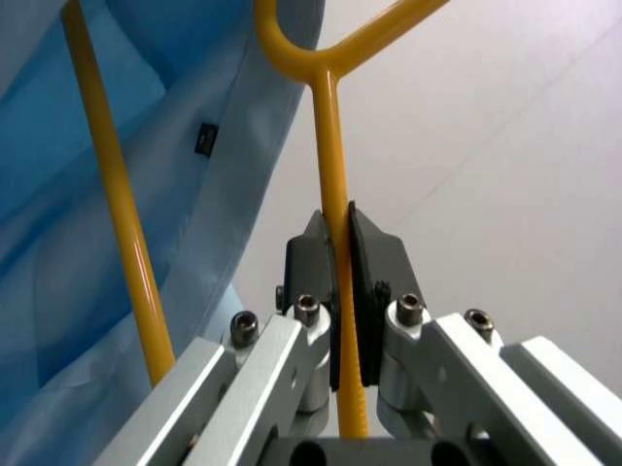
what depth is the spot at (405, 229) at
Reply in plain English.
Seen from the camera, the spot at (405, 229) lies at a depth of 0.731 m.
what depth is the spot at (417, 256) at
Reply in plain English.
Seen from the camera, the spot at (417, 256) lies at a depth of 0.708 m.
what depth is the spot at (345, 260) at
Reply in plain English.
Seen from the camera, the spot at (345, 260) lies at a depth of 0.128 m.
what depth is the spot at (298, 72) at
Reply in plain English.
Seen from the camera, the spot at (298, 72) lies at a depth of 0.142 m.
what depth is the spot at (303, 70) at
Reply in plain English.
Seen from the camera, the spot at (303, 70) lies at a depth of 0.141 m.
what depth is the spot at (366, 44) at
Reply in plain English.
Seen from the camera, the spot at (366, 44) lies at a depth of 0.139 m.
